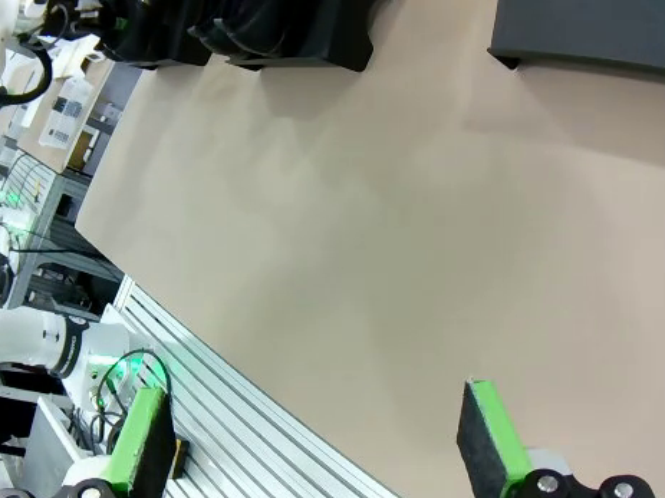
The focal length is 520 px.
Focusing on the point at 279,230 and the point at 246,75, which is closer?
the point at 279,230

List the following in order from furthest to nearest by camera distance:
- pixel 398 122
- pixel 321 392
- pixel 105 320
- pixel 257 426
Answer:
1. pixel 105 320
2. pixel 257 426
3. pixel 398 122
4. pixel 321 392

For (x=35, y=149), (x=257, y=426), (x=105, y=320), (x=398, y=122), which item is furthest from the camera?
(x=35, y=149)

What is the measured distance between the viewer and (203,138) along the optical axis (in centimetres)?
81.0

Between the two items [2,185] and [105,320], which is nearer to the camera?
[105,320]

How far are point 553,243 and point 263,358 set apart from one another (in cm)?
33.5

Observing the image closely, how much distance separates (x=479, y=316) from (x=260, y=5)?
0.413 meters

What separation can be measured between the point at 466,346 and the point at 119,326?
32.78 inches

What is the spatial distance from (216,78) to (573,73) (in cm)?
61.3

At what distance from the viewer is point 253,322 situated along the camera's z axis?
0.599m

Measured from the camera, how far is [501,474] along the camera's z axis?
105 millimetres

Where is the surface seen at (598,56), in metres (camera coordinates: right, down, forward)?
(0.211, -0.151, 0.354)

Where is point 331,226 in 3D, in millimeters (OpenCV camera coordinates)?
(-1, -25, 568)

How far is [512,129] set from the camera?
456 millimetres

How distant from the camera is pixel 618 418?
1.064 feet

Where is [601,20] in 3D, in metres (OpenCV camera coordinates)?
(0.217, -0.182, 0.350)

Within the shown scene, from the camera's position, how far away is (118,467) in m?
0.106

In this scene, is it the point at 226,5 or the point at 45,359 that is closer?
the point at 226,5

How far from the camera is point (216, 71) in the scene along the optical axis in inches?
33.87

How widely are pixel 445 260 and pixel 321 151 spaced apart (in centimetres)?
23.0

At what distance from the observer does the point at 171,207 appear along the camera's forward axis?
80.6 centimetres

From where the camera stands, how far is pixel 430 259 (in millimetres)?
474

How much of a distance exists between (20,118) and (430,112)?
2.684 metres
